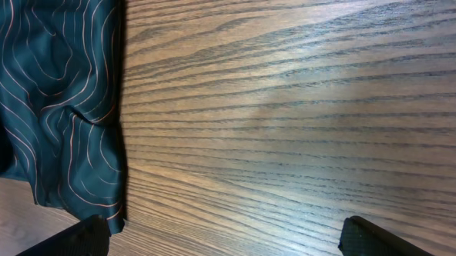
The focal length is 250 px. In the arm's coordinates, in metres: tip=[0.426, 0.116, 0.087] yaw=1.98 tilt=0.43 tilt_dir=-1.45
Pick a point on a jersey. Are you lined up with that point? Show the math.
Jersey: pixel (51, 101)
Spot straight below the gripper: (279, 150)
Gap right in the picture ≈ -0.233 m
Gap up in the picture ≈ 0.020 m
Picture right, in the arm's axes = (cos(yaw), sin(yaw)) = (cos(1.98), sin(1.98)) = (-0.398, 0.917)
Picture up, in the arm's axes = (-sin(yaw), cos(yaw)) = (-0.917, -0.398)
Move = gap right × picture right + gap up × picture up = -0.233 × (-0.398, 0.917) + 0.020 × (-0.917, -0.398) = (0.074, -0.222) m
Goal = tip + move = (0.426, 0.116) + (0.074, -0.222) = (0.500, -0.106) m
Length of the move = √(0.074² + (-0.222)²) = 0.234 m
Lined up (within 0.02 m)? 0.234 ≥ 0.02, so no
